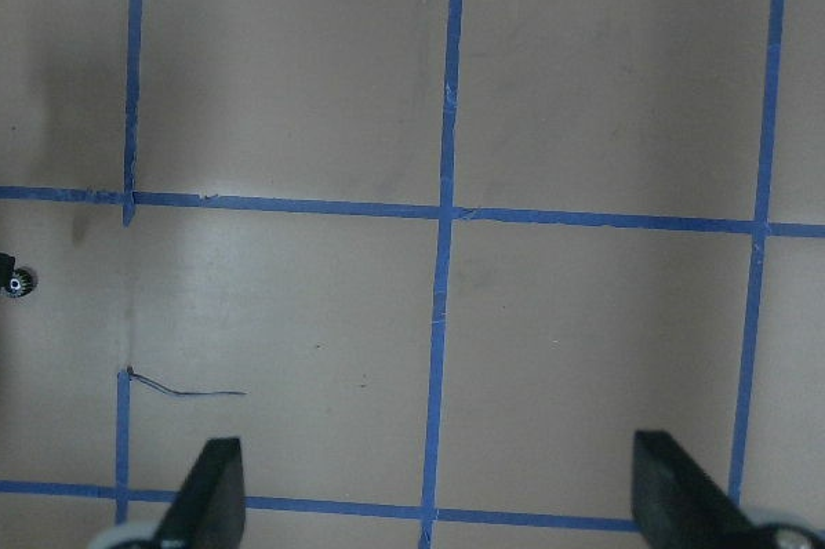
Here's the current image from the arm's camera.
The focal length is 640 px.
fingertips to the small black toothed bearing gear at (22, 280), forward component along the gripper's pointing direction only? Write numbers in words. Thirty-three centimetres.
Lateral offset, tool tip to the small black toothed bearing gear at (22, 280)? Write numbers in words. Left: twenty-nine centimetres.
